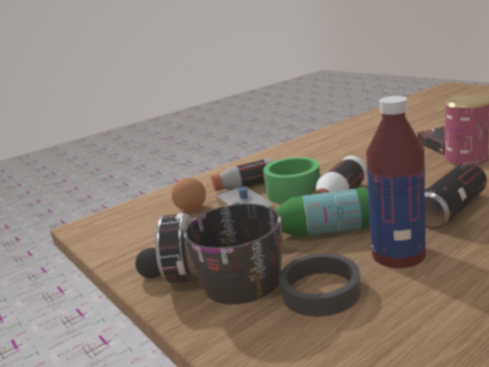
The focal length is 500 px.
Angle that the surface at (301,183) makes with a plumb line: 0°
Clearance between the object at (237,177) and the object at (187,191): 1.1 inches
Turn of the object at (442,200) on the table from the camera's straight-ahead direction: 50°
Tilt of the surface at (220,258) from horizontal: 87°
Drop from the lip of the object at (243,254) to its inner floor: 2.9 inches
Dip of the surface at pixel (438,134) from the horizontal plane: 1°
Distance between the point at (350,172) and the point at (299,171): 4.5 inches
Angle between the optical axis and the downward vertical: 68°
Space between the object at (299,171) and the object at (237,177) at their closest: 0.4 inches
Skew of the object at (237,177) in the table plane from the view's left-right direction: 17°
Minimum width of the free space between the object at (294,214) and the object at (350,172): 0.6 inches
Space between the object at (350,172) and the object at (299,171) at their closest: 0.5 inches
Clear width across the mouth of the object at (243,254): 4.3 inches
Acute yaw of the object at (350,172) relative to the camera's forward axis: 39°
